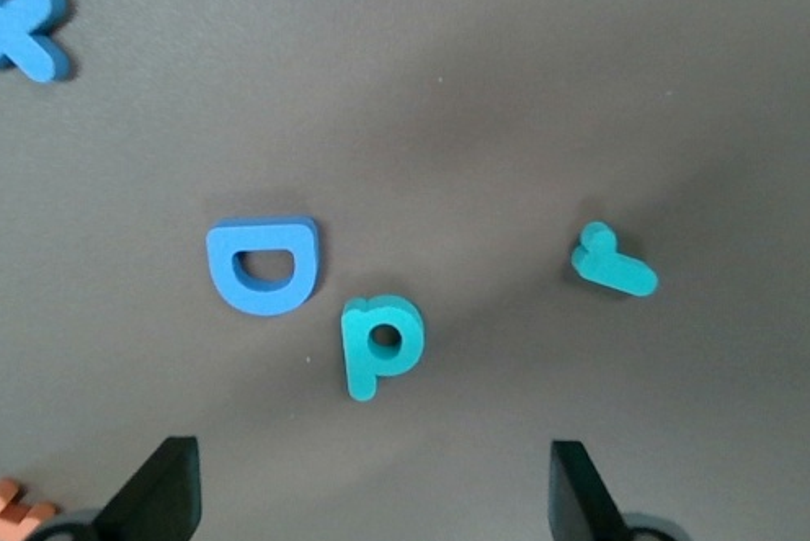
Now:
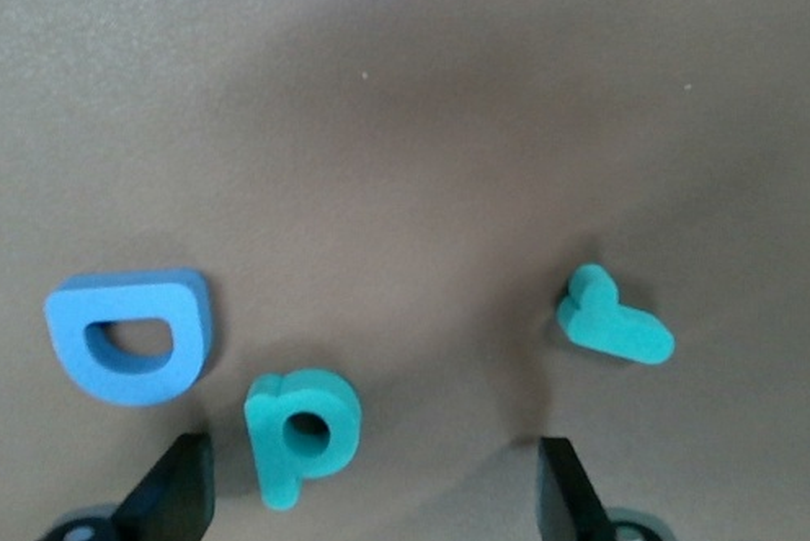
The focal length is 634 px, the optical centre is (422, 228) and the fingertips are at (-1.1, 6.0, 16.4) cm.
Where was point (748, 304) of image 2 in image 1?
[714, 256]
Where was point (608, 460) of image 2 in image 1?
[608, 373]
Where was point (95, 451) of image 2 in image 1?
[228, 352]
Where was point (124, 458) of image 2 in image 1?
[249, 356]
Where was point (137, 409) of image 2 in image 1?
[264, 318]
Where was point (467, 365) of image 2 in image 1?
[504, 293]
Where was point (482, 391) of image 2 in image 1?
[515, 314]
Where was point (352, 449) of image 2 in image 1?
[418, 354]
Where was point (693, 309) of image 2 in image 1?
[673, 258]
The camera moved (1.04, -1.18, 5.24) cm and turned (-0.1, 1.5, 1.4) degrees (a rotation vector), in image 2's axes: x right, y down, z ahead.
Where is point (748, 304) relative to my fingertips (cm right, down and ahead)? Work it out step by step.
In image 1: (714, 256)
Lens distortion: small
Corrected for the turn = (714, 256) rotated by (0.1, -1.5, -1.4) degrees = (695, 248)
Shift in y = 248 - 304 = -56 px
Pixels from centre = 248 - 228 = 20 px
Depth = (focal length · move down - pixels from centre · move ahead) / shift = (634 · (-1.18) - 20 · 5.24) / (-56) = (-748.12 - 104.8) / (-56) = -852.92 / (-56) = 15.2 cm
Right of the camera = (x - centre x) · depth / focal length = (748 - 422) · 15.2 / 634 = 7.8 cm
Down from the camera = (y - centre y) · depth / focal length = (304 - 228) · 15.2 / 634 = 1.8 cm
Offset = (right, down, depth) - fingertips = (7.8, 1.8, 15.2) - (-1.1, 6.0, 16.4) = (8.9, -4.2, -1.2) cm
Between the fingers? no
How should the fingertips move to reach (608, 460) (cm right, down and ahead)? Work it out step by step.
In image 1: (608, 373)
Lens distortion: small
Corrected for the turn = (608, 373) rotated by (0.1, -1.5, -1.4) degrees = (593, 366)
Shift in y = 366 - 460 = -94 px
Pixels from centre = 366 - 228 = 138 px
Depth = (focal length · move down - pixels from centre · move ahead) / shift = (634 · (-1.18) - 138 · 5.24) / (-94) = (-748.12 - 723.12) / (-94) = -1471.24 / (-94) = 15.7 cm
Right of the camera = (x - centre x) · depth / focal length = (608 - 422) · 15.7 / 634 = 4.6 cm
Down from the camera = (y - centre y) · depth / focal length = (460 - 228) · 15.7 / 634 = 5.7 cm
Offset = (right, down, depth) - fingertips = (4.6, 5.7, 15.7) - (-1.1, 6.0, 16.4) = (5.7, -0.3, -0.7) cm
Between the fingers? no
